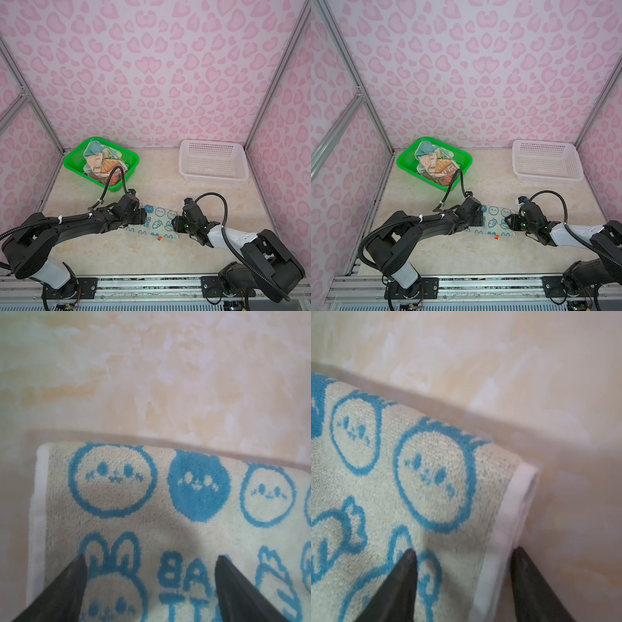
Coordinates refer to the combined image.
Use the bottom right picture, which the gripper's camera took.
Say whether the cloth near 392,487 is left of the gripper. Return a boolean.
True
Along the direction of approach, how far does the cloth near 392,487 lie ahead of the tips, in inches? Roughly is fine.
Approx. 1 inch.
